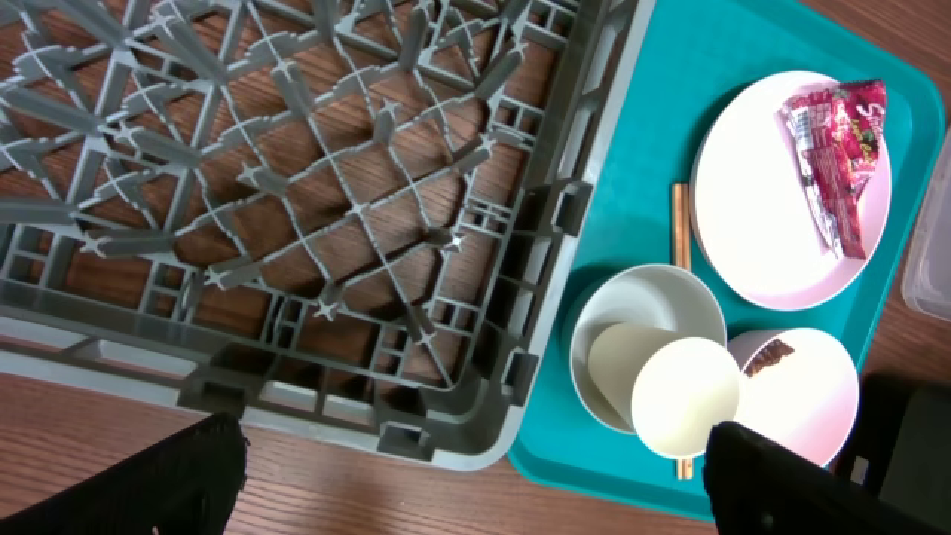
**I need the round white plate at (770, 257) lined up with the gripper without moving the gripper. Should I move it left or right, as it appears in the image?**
Left.

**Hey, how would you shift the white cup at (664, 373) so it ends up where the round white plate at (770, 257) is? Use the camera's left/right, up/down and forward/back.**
129 millimeters right, 72 millimeters up, 107 millimeters forward.

